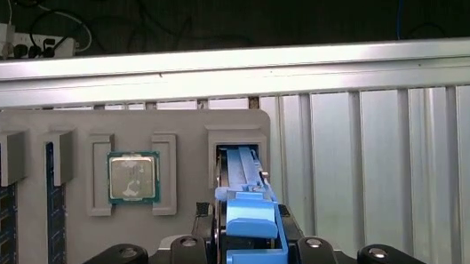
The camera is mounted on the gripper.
the processor at (133,178) width (centimeters): 3.6
farther from lens, the grey parts holder at (233,123) or the disk at (250,220): grey parts holder
distance from the grey parts holder at (233,123) to the processor at (133,178) (centimeters): 8.3
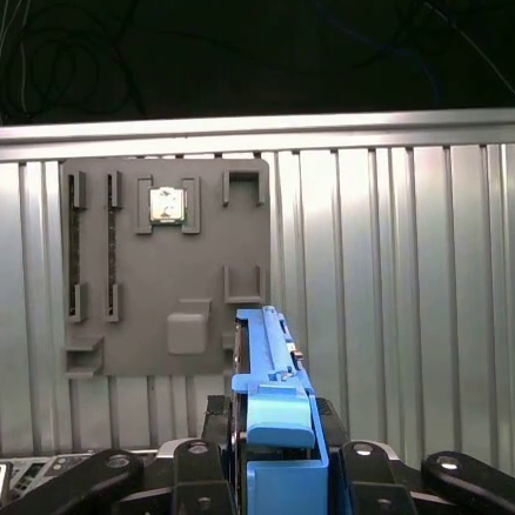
the flat grey slotted fixture plate at (165,281) width (centimeters): 19.9
farther from lens, the flat dark rectangular disk at (242,352) or the ribbed aluminium table at (453,305): ribbed aluminium table
distance from the ribbed aluminium table at (453,305) to the flat grey slotted fixture plate at (165,281) (centimeters): 29.9
